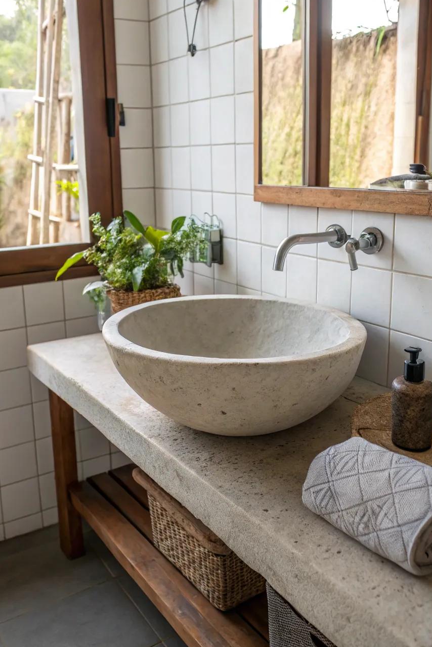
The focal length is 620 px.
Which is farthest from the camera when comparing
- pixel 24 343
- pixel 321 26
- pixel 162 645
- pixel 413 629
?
pixel 24 343

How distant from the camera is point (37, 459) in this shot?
7.03 feet

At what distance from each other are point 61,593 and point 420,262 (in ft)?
4.67

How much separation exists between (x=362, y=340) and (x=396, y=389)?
0.19 metres

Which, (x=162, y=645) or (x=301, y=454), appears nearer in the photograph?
(x=301, y=454)

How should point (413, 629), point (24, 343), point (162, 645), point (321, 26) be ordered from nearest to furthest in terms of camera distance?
1. point (413, 629)
2. point (321, 26)
3. point (162, 645)
4. point (24, 343)

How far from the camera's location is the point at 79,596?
187 cm

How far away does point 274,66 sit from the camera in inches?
61.8

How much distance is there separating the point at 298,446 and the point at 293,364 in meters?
0.19

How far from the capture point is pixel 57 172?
2.38 meters

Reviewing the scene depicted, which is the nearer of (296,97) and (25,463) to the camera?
(296,97)

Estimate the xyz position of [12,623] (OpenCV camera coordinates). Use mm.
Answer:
(-568, 839, 1770)

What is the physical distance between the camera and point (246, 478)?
1012 millimetres

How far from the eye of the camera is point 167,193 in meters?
2.14

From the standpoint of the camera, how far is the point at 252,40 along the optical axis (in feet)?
5.30

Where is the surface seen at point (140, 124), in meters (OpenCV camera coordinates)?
(-0.26, -0.68, 2.12)

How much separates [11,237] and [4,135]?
35 centimetres

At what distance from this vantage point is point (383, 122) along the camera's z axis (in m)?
1.29

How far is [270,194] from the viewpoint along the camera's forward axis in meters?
1.62

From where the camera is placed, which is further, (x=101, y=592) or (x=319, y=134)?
(x=101, y=592)

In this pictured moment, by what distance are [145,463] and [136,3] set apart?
158cm

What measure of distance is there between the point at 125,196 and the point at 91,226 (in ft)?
0.52

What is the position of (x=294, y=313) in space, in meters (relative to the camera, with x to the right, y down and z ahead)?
(0.18, -0.02, 1.46)
